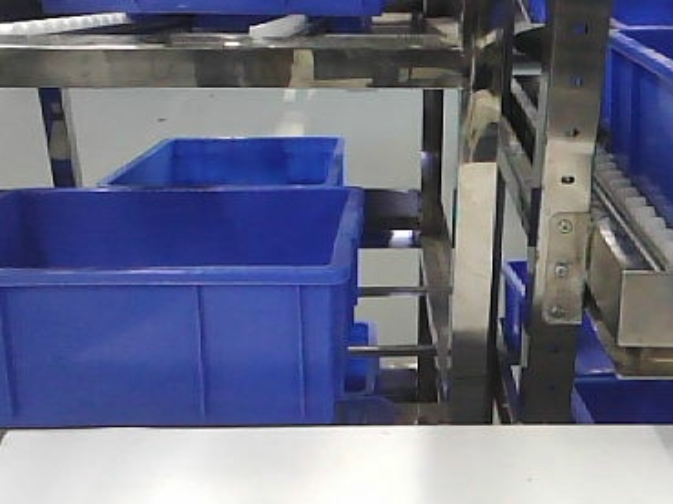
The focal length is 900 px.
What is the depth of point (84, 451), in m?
0.818
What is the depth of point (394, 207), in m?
1.674
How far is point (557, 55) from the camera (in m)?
0.804
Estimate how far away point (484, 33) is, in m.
0.767
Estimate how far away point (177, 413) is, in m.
0.914
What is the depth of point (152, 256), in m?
1.205
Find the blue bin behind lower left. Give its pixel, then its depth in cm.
(221, 159), 161.5 cm
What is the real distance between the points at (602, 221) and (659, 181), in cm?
13.0
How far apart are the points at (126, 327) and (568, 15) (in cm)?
52.1
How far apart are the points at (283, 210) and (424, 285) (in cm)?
31.0
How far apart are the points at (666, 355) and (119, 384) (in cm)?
53.7
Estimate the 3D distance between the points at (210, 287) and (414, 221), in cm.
82.9
